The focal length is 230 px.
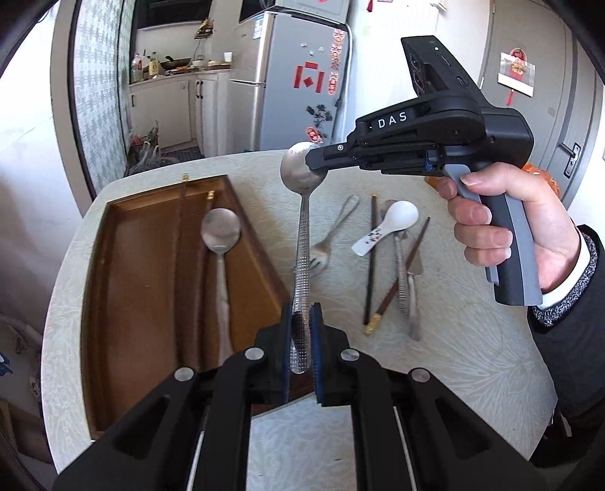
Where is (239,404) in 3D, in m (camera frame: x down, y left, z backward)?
(0.043, 0.017, -0.052)

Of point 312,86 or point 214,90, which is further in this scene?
point 214,90

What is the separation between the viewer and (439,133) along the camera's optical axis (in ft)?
0.336

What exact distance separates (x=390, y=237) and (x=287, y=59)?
79.8cm

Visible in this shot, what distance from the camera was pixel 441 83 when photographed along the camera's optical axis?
10.1cm

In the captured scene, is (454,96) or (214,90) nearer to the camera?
(454,96)

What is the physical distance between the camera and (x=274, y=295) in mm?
178

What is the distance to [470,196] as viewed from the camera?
0.119 metres

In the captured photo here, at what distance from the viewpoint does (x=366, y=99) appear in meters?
0.814

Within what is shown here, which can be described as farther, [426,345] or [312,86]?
[312,86]

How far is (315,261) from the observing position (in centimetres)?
23.7

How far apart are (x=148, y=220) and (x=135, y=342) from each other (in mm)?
155

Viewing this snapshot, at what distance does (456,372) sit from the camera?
157mm

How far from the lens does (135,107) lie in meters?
1.265

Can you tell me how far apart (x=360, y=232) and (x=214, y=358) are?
22.0 cm

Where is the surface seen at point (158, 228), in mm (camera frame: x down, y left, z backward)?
(-24, 162, -229)

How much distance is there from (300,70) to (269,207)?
759mm

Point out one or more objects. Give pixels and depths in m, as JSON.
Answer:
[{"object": "fork", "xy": [323, 247], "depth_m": 0.254}, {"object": "fridge", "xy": [287, 83], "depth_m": 0.725}, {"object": "white ceramic spoon", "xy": [390, 227], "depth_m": 0.289}, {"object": "brown wooden tray", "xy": [125, 295], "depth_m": 0.165}, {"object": "table", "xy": [454, 348], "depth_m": 0.176}, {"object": "metal spoon", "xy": [303, 242], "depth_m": 0.172}]
